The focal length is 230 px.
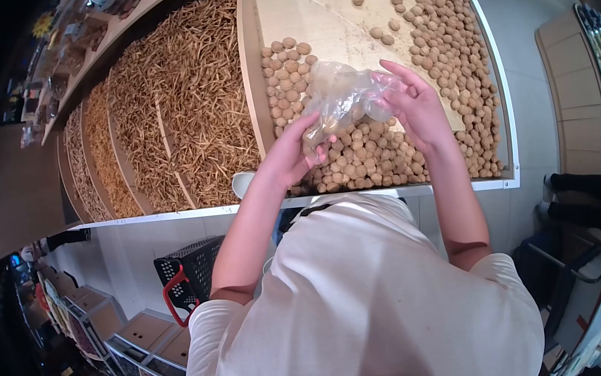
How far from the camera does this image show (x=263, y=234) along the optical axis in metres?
0.382

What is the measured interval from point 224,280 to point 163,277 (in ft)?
4.153

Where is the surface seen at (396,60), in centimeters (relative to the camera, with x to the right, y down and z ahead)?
(23.7, -34.1, 48.7)

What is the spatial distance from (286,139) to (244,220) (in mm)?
148

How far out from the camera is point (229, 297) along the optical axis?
0.356m

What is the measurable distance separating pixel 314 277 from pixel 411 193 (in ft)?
1.267

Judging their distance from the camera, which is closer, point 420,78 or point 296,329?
point 296,329

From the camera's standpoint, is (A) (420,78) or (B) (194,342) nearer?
(B) (194,342)

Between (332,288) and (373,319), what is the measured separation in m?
0.071

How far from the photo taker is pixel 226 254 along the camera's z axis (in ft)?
1.213

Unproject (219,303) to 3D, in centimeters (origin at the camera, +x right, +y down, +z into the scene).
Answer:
(-13.3, 17.6, 30.6)

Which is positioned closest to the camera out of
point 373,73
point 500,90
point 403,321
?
point 403,321

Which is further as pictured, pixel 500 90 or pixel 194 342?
pixel 500 90

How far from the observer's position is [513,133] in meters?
0.432

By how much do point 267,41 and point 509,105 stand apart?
28.47 inches

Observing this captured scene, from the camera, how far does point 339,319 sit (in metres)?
0.213

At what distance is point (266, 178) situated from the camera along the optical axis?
1.177ft

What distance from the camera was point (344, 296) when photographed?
0.237 meters

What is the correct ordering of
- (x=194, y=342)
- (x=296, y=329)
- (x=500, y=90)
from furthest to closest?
(x=500, y=90) → (x=194, y=342) → (x=296, y=329)

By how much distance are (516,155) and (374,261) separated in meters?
0.605

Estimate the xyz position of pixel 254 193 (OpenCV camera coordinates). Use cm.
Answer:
(-7.5, 0.8, 36.4)

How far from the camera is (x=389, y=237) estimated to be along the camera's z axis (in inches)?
11.16

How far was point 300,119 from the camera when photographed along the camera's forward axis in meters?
0.326
